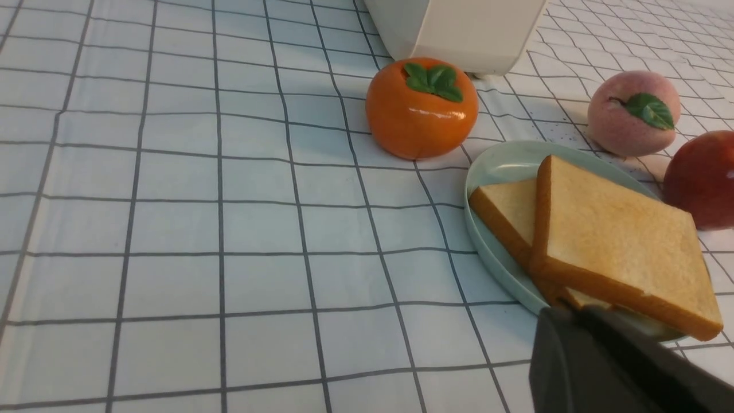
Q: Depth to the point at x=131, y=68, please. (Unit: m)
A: 0.376 meters
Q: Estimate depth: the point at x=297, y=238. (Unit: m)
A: 0.313 meters
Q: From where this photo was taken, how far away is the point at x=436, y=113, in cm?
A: 35.8 centimeters
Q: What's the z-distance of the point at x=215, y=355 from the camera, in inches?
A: 9.8 inches
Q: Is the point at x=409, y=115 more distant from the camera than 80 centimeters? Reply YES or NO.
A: NO
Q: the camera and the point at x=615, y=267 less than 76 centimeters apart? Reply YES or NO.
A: YES
